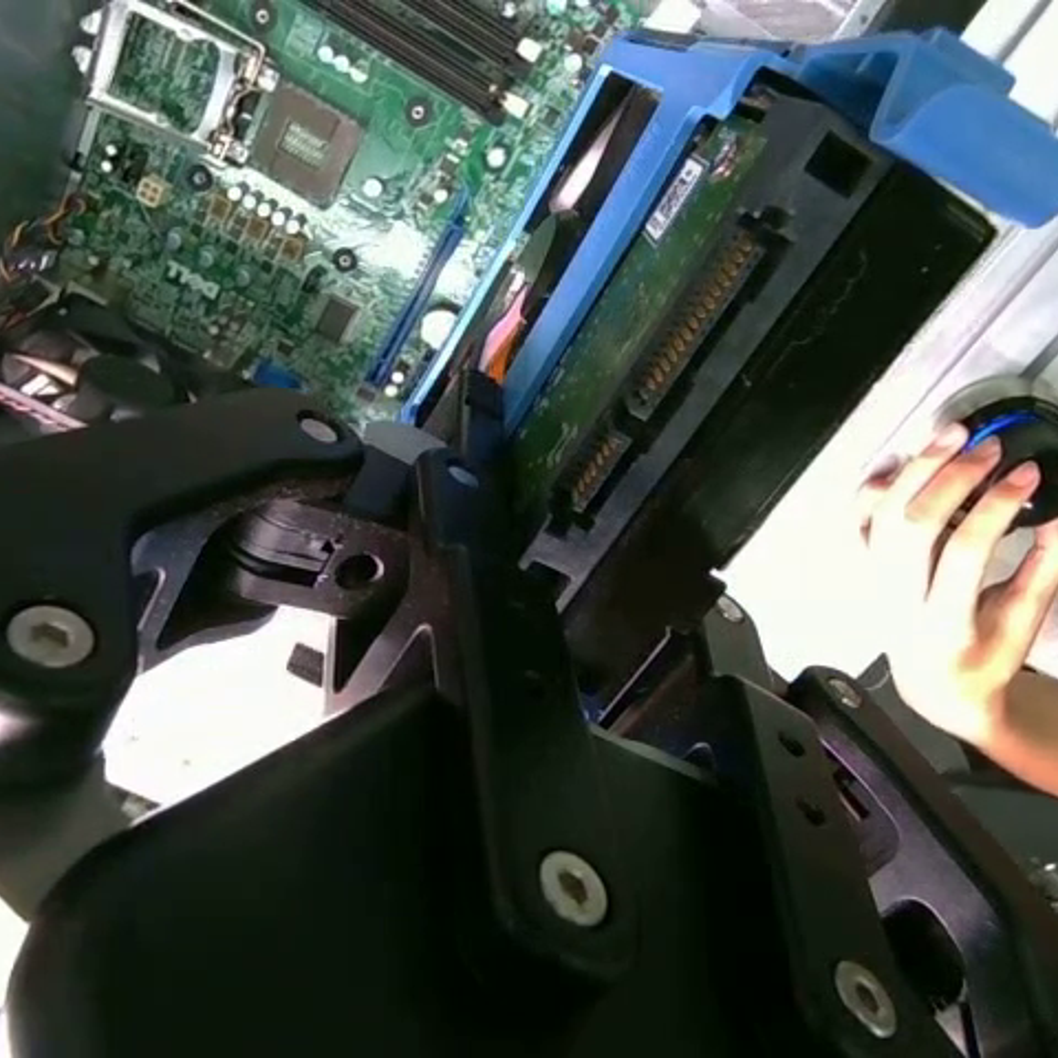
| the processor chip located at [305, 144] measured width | 4 centimeters |
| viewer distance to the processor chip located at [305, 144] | 39 centimeters |
